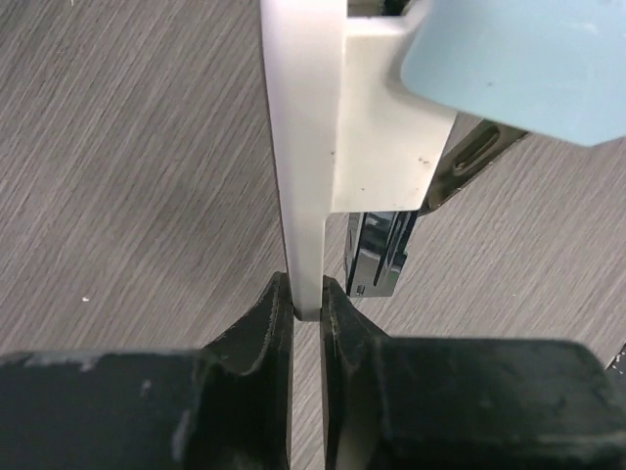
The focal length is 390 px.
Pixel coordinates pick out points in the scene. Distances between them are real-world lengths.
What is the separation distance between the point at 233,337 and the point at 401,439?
2.37 inches

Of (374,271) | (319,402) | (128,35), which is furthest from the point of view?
(319,402)

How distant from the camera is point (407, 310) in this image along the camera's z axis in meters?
0.221

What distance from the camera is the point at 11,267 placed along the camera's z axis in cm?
19.6

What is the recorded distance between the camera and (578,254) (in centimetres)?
22.7

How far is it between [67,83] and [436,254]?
0.212 meters

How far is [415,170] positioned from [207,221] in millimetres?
158

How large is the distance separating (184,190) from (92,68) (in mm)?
74

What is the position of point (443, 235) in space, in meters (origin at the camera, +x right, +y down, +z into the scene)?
(0.073, -0.001, 0.217)

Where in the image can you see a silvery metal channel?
(478, 152)

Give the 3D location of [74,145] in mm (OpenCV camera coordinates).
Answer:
(-121, -46, 192)

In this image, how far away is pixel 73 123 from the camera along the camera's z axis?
0.626 ft

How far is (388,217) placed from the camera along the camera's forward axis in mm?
102

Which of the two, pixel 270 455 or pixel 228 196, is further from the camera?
pixel 228 196

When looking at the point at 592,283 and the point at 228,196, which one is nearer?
the point at 228,196

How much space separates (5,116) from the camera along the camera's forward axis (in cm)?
18.7

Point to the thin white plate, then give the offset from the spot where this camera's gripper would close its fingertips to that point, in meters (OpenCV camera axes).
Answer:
[303,147], offset (0.002, -0.031, -0.094)

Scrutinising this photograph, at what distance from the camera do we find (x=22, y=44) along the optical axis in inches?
7.25

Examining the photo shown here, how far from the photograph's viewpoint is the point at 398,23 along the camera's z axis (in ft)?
0.146
